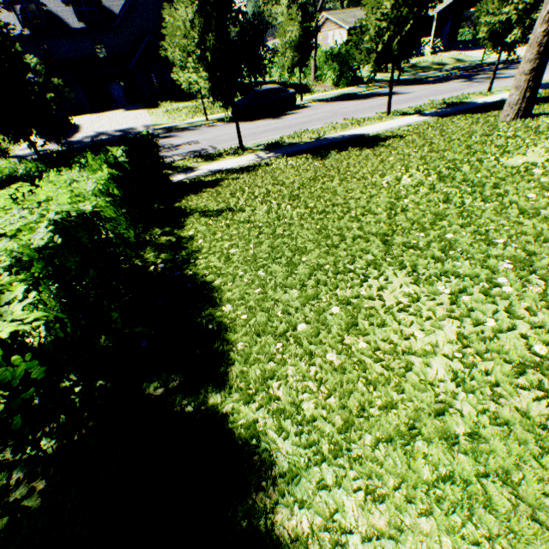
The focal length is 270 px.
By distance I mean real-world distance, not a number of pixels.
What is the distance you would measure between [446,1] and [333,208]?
49995mm

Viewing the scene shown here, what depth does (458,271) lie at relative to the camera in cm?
299

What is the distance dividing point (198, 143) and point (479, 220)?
1500 centimetres

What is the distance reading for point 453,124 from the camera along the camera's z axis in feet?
35.3

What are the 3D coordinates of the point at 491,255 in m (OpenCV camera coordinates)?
(2.47, -0.22, 3.11)

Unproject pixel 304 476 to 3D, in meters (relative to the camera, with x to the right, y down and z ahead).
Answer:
(0.19, 1.25, 1.70)

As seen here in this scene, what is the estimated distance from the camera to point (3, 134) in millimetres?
8805

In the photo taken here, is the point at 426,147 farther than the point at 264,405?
Yes

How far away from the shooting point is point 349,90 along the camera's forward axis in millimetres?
24422

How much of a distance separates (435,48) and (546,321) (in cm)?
5107

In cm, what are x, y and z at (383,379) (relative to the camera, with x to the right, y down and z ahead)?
(83, 79, 207)

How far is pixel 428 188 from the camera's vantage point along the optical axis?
17.5 ft

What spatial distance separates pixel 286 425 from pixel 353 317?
125 cm

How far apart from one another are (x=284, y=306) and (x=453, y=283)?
1.84m

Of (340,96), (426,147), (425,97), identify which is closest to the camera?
(426,147)

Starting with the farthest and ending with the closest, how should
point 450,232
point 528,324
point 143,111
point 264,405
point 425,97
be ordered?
point 143,111 > point 425,97 > point 450,232 > point 528,324 > point 264,405

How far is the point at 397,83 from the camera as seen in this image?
23938mm

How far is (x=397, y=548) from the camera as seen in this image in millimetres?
1410

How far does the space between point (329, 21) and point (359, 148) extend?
141 ft

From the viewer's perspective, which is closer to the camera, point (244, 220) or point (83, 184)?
point (83, 184)

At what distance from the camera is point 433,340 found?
2.41m

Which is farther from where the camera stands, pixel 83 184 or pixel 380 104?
pixel 380 104

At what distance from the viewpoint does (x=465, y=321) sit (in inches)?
99.1
